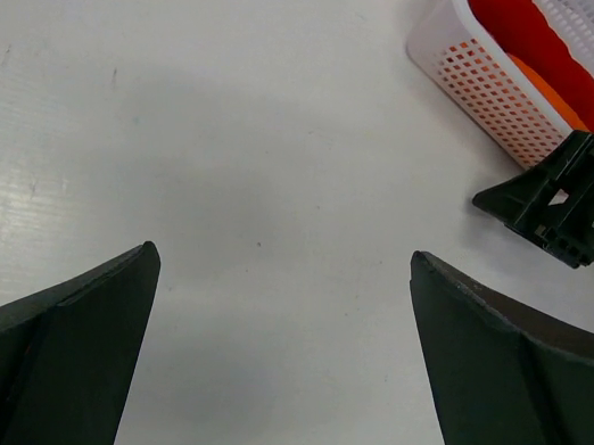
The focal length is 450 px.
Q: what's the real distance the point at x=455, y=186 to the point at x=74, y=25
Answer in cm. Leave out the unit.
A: 38.0
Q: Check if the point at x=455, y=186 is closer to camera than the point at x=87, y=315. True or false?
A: False.
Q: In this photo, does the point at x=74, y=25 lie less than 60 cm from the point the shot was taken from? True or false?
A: True.
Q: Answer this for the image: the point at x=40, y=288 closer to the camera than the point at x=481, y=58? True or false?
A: True.
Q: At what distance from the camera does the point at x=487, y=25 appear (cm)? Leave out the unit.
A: 48.7
